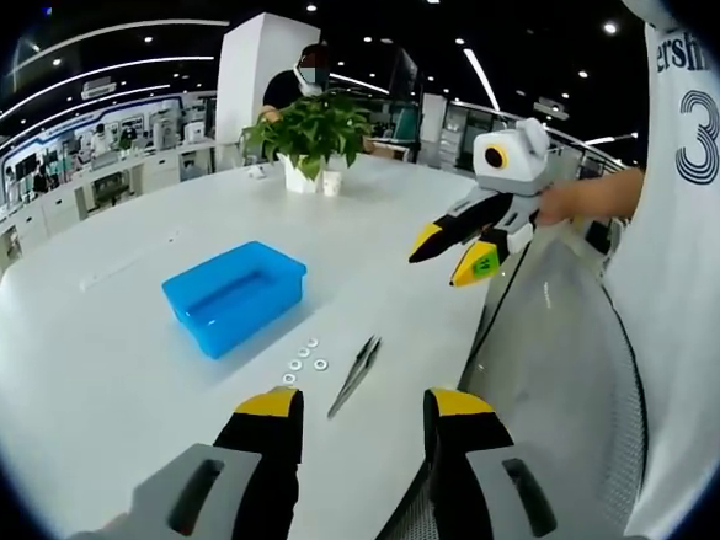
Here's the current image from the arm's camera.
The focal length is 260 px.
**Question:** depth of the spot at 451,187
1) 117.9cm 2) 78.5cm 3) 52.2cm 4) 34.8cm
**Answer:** 1) 117.9cm

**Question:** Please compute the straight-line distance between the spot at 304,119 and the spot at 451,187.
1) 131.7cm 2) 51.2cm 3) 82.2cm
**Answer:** 3) 82.2cm

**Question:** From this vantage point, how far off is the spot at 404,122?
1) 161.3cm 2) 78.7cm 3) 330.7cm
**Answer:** 1) 161.3cm

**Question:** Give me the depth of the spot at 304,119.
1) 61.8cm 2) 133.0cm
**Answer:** 1) 61.8cm

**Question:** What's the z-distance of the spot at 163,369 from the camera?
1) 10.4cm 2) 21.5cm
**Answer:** 2) 21.5cm

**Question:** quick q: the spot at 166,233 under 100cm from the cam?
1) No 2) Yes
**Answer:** 2) Yes

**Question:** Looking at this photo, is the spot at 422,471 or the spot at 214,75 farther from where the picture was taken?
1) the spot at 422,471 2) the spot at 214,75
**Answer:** 2) the spot at 214,75

